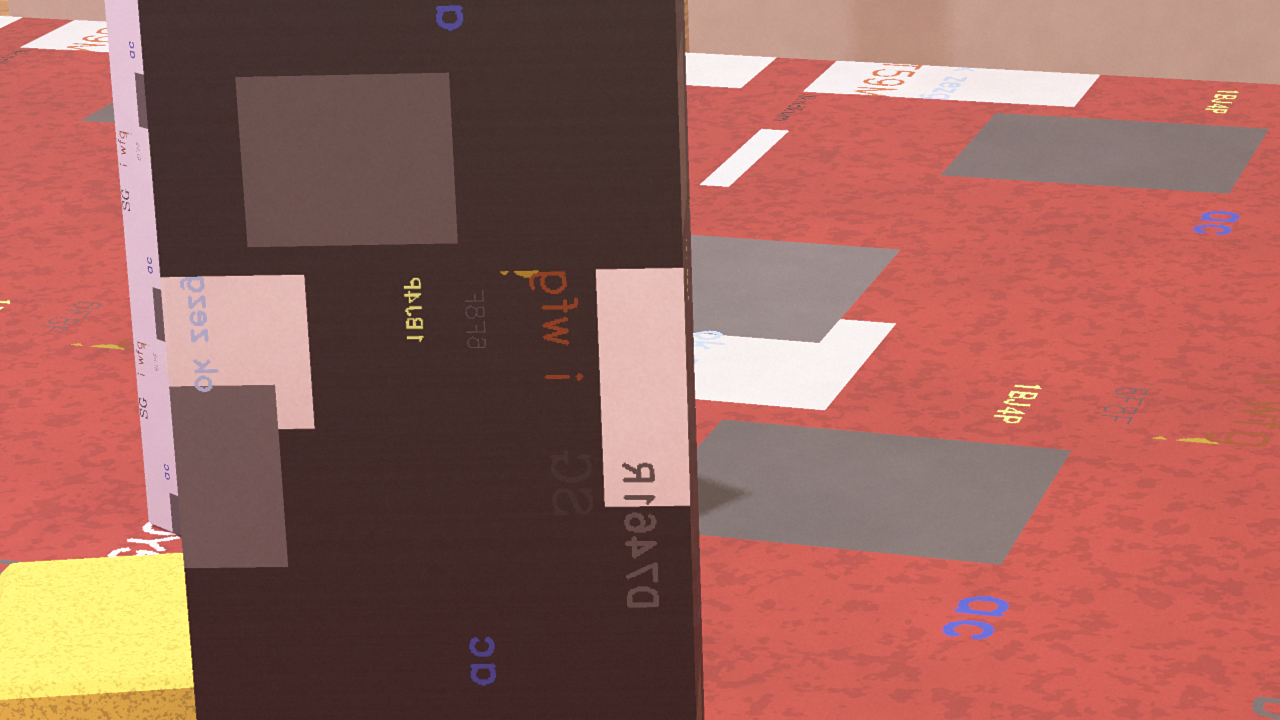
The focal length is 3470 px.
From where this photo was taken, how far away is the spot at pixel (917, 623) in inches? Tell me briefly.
Looks like 29.4 inches.
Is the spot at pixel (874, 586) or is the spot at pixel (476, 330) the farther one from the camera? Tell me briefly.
The spot at pixel (874, 586) is farther.
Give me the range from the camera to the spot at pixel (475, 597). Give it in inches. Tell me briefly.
Roughly 22.8 inches from the viewpoint.
